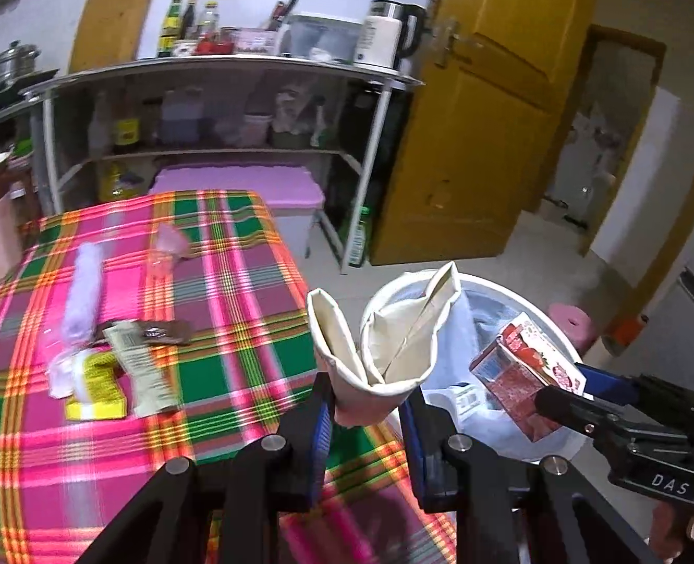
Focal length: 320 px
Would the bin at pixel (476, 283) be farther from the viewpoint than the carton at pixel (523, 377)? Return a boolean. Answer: true
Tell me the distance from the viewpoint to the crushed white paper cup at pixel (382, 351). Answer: The camera sees the crushed white paper cup at pixel (382, 351) at a depth of 11 cm.
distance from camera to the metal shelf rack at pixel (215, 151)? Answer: From the lens, the metal shelf rack at pixel (215, 151) is about 103 cm away.
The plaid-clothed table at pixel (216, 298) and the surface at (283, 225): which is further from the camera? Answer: Comparing how far the plaid-clothed table at pixel (216, 298) and the surface at (283, 225) are from the camera, the farther is the surface at (283, 225).
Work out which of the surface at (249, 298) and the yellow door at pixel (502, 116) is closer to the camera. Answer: Of the surface at (249, 298) and the yellow door at pixel (502, 116), the lower depth value goes to the surface at (249, 298).
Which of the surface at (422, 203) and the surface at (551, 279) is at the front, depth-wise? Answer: Between the surface at (422, 203) and the surface at (551, 279), the lens is nearest to the surface at (422, 203).
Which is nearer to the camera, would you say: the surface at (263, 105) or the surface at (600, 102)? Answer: Measured from the camera, the closer of the surface at (263, 105) and the surface at (600, 102) is the surface at (263, 105).
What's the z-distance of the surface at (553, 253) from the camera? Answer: The surface at (553, 253) sits 189 cm from the camera.
